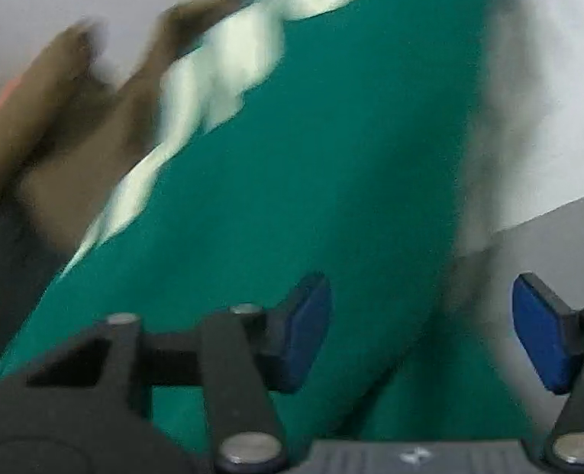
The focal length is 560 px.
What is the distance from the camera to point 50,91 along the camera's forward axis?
0.62 metres

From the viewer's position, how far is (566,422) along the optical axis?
0.200 ft

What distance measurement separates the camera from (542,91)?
287 mm

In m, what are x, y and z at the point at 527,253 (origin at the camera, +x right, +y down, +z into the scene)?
(0.106, 0.009, 0.242)

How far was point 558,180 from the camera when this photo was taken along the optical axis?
24.9 centimetres

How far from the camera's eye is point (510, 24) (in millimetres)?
340

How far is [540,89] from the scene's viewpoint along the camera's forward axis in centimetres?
28.9

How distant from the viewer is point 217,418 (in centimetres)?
7.1

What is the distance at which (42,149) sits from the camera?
663 millimetres

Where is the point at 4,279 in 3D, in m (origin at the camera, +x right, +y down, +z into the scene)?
(-0.365, 0.065, 0.649)

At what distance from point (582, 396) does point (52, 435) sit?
0.07 meters

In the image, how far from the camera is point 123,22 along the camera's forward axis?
1858 mm

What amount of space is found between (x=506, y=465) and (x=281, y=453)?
25 millimetres

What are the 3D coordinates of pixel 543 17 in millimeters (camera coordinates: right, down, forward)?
(158, -139, 316)

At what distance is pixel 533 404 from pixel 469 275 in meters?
0.08
